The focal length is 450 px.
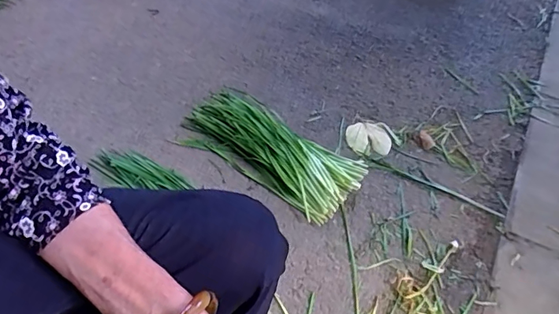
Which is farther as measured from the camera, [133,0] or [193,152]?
[133,0]

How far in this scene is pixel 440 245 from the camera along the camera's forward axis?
0.87 meters

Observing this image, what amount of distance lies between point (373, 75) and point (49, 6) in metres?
1.09

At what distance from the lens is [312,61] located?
126.5cm

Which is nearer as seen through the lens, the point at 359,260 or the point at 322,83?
the point at 359,260

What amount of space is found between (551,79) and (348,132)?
0.60 meters

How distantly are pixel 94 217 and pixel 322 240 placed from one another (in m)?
0.60

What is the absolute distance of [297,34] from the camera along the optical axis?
1365 mm

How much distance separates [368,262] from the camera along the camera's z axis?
2.731ft

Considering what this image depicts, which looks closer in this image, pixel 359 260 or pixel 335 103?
pixel 359 260

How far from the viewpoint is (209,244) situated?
34.2 cm

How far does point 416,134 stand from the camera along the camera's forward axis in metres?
1.06

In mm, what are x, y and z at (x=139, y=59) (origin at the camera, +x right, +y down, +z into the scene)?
(-398, -278, 1278)

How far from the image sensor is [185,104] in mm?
1127

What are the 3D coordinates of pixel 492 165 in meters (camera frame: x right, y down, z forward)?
(0.470, 0.018, 1.014)

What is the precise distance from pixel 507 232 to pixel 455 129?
27.9 centimetres

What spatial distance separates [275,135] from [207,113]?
0.20m

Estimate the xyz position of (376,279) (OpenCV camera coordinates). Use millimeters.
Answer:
(171, 218, 812)

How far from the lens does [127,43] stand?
1.34m

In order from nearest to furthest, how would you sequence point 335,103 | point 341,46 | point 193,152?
point 193,152, point 335,103, point 341,46

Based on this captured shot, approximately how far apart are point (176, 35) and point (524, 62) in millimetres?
990

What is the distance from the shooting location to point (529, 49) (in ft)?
4.29

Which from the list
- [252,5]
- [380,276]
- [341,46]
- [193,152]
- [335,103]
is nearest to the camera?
[380,276]
